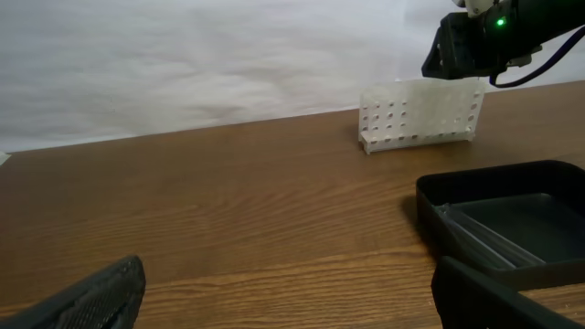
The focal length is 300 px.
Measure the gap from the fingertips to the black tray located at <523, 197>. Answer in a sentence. From the fingertips, the distance to the black tray located at <523, 197> comes to 37.8 centimetres.
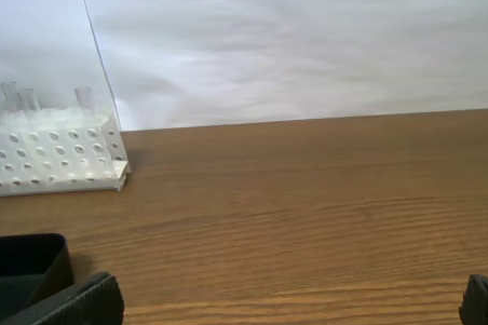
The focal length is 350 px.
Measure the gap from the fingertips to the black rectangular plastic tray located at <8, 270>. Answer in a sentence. From the fingertips, the distance to the black rectangular plastic tray located at <8, 270> comes to 35.2 centimetres.
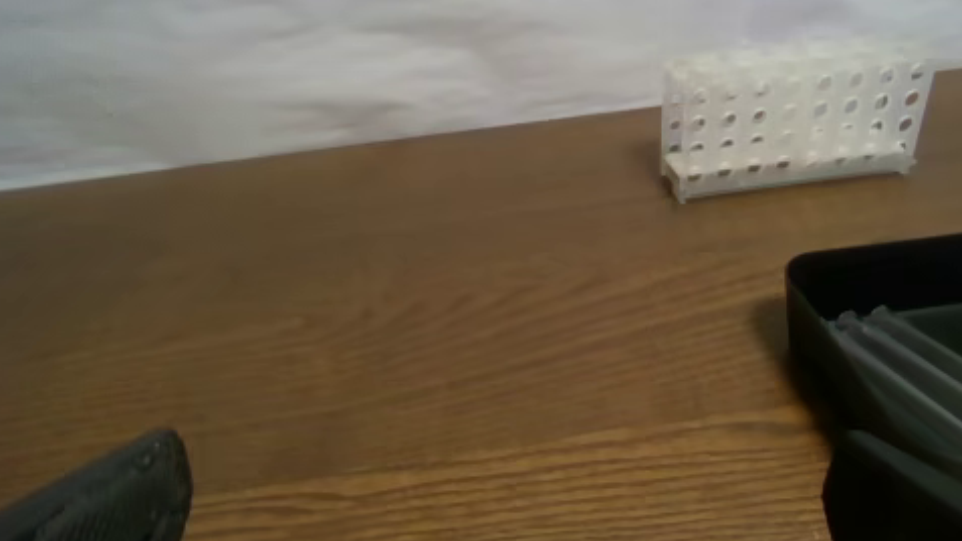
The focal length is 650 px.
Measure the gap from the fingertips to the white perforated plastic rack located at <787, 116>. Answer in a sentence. From the fingertips, the distance to the white perforated plastic rack located at <787, 116> comes to 42.2 centimetres.
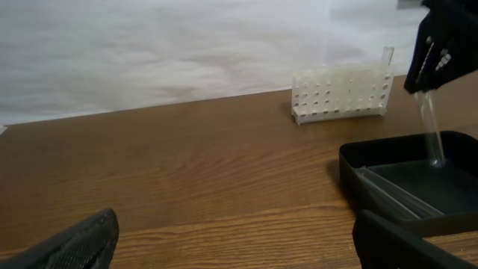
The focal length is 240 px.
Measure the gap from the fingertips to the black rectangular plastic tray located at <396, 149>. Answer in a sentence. From the fingertips, the distance to the black rectangular plastic tray located at <396, 149> comes to 33.9 centimetres.
